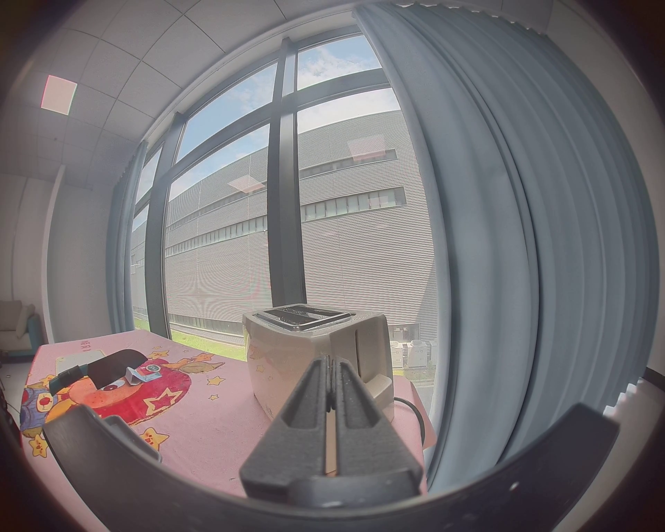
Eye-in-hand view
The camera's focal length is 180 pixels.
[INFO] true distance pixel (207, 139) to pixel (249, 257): 91.6cm.
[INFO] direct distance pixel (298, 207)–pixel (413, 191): 47.5cm.
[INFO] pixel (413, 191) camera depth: 60.7cm.
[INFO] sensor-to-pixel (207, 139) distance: 92.5cm.
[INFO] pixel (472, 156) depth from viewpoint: 30.0cm.
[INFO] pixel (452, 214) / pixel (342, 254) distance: 42.5cm.
